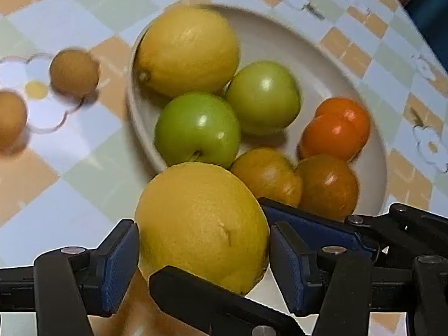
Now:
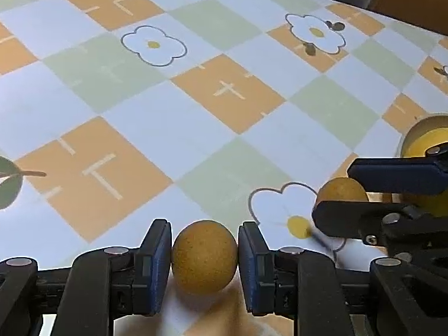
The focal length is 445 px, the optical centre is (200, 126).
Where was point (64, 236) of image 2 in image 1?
out of view
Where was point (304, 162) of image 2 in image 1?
[60, 39]
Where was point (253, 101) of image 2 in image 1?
out of view
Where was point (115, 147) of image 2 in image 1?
out of view
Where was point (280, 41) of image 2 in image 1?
out of view
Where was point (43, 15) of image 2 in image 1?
out of view
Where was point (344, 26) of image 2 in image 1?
out of view
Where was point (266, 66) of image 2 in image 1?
out of view
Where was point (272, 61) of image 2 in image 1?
out of view
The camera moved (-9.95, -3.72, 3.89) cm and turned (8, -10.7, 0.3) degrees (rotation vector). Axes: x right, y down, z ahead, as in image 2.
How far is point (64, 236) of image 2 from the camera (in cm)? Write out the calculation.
In image 1: out of view, so can't triangulate
Depth ≈ 18.0 cm
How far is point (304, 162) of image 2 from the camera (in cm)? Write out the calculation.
In image 1: (60, 39)
Lens distortion: too large to triangulate
Depth ≈ 25.6 cm
